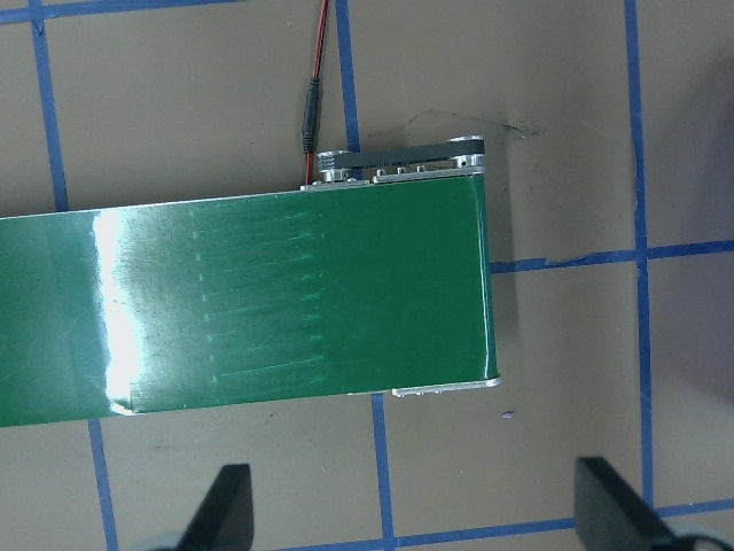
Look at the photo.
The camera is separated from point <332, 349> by 39 cm.
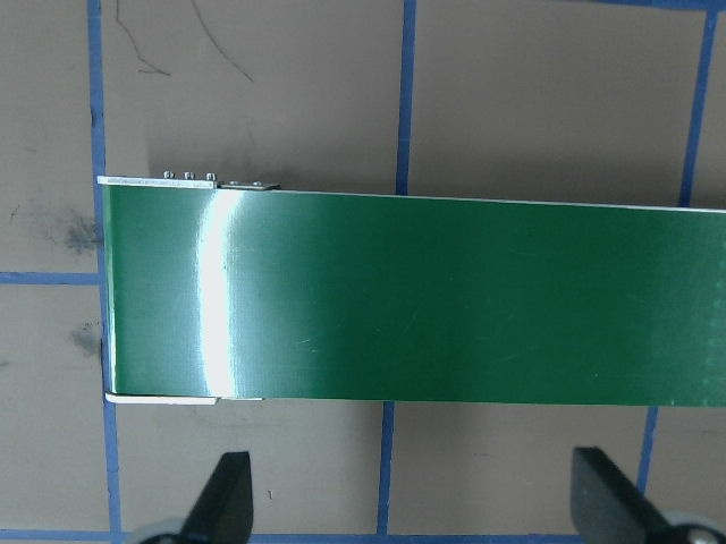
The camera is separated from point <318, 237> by 37 cm.
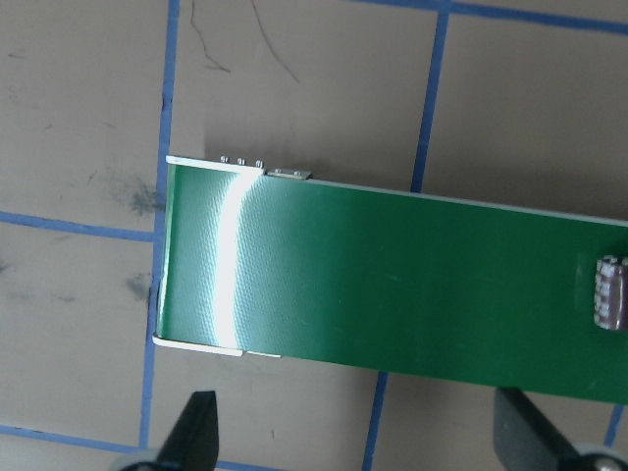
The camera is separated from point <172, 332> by 39 cm.
